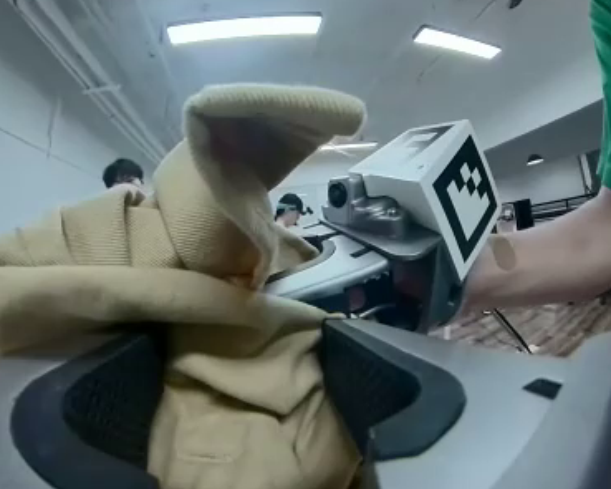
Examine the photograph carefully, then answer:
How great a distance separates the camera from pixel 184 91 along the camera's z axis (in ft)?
10.54

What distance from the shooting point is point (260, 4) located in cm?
186.7

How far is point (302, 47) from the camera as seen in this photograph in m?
2.76

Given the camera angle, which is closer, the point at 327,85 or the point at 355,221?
the point at 355,221

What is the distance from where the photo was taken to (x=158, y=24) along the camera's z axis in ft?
5.62

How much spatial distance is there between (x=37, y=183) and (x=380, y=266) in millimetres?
2433

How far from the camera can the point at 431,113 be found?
4.88m

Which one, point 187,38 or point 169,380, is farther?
point 187,38

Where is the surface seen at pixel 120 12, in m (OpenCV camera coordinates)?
(-1.733, -2.305, 1.372)

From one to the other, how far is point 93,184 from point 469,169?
3.16 m

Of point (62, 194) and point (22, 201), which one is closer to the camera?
point (22, 201)

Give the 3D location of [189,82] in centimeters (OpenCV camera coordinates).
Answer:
(-166.6, -245.3, 298.9)

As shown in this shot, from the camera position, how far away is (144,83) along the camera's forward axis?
2585mm

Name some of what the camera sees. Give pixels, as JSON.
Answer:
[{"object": "tan garment", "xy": [206, 274]}]

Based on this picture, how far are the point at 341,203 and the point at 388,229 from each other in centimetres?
4.3

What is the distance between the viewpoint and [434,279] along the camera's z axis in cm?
13.9

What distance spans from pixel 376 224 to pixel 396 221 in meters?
0.01

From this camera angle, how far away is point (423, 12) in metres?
2.23
